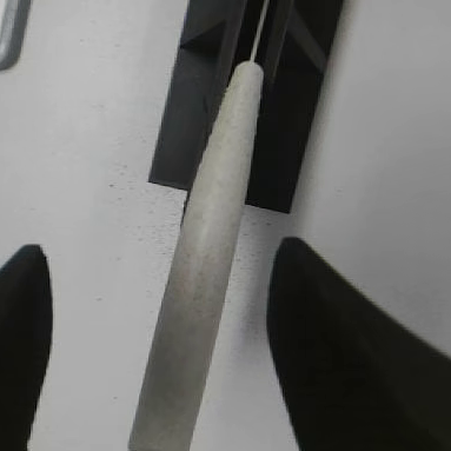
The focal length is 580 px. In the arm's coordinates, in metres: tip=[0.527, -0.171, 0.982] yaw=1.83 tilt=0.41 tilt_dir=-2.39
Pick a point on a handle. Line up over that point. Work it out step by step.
Handle: at (205, 250)
Where the gripper would land: (192, 241)
Offset right in the picture ≈ 0.004 m
Offset up in the picture ≈ -0.002 m
Picture right, in the arm's axes = (cos(yaw), sin(yaw)) = (cos(1.83), sin(1.83)) = (-0.256, 0.967)
Picture up, in the arm's axes = (-sin(yaw), cos(yaw)) = (-0.967, -0.256)
Move = offset right * picture right + offset up * picture up = 0.004 * (-0.256, 0.967) + (-0.002) * (-0.967, -0.256) = (0.001, 0.004) m
Target = tip + move = (0.527, -0.171) + (0.001, 0.004) = (0.528, -0.167) m
Length of the move = sqrt(0.001^2 + 0.004^2) = 0.004 m
Lined up before the move (within 0.02 m)? 0.004 < 0.02, so yes
